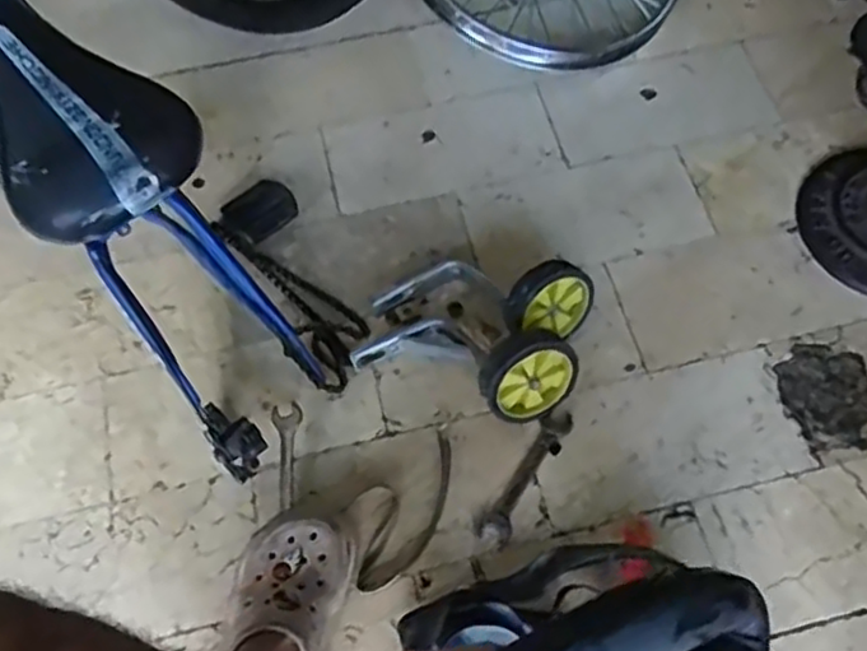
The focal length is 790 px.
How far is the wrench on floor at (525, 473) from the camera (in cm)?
85.5
